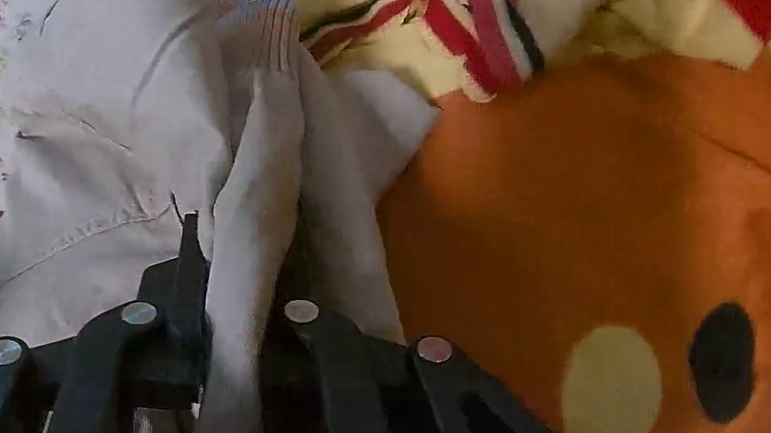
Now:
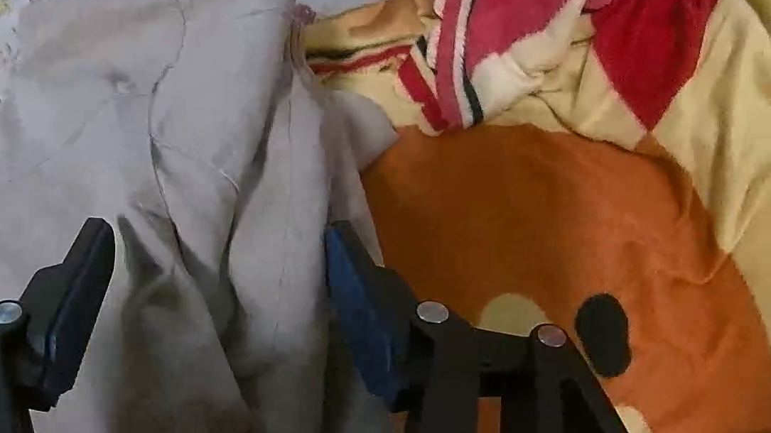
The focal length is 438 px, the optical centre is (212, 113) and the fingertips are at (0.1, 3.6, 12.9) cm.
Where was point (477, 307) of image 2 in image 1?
[561, 352]
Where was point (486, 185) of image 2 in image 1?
[564, 165]
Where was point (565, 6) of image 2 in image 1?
out of view
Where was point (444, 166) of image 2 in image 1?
[506, 143]
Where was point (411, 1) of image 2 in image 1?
out of view
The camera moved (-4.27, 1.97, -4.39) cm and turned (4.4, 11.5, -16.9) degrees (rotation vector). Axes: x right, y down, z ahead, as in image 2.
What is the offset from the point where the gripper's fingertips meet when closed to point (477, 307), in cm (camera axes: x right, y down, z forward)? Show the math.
Match in image 1: (561, 352)
Lens distortion: too large to triangulate
Estimated depth: about 12.5 cm
Right of the camera: about 9.5 cm
Down from the camera: about 6.9 cm
From the fingertips = (right, down, depth) - fingertips = (9.5, 6.9, 12.5) - (0.1, 3.6, 12.9) = (9.4, 3.3, -0.4) cm
Would closing now pinch that exact spot? no
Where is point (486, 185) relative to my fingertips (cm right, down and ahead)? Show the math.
Match in image 1: (564, 165)
Lens distortion: too large to triangulate
Estimated depth: about 16.2 cm
Right of the camera: about 11.9 cm
Down from the camera: about 3.1 cm
From the fingertips = (right, down, depth) - fingertips = (11.9, 3.1, 16.2) - (0.1, 3.6, 12.9) = (11.8, -0.5, 3.3) cm
Would closing now pinch that exact spot? no
